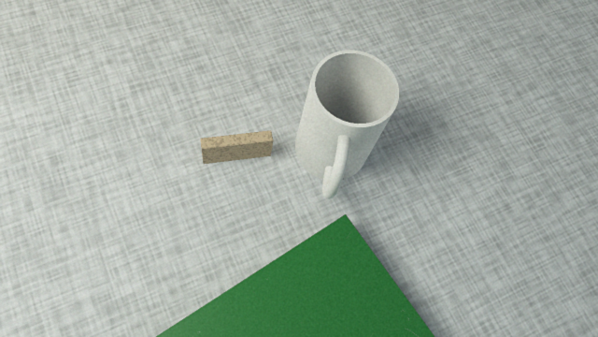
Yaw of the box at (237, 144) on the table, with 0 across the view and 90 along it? 11 deg
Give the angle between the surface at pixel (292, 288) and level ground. 0 deg
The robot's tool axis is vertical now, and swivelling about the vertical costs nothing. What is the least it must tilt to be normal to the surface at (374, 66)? 89 deg
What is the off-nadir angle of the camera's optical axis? 25 deg
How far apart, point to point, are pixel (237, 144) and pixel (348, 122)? 11.8cm
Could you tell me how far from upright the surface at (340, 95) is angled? 0 deg
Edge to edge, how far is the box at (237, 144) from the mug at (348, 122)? 2.4cm
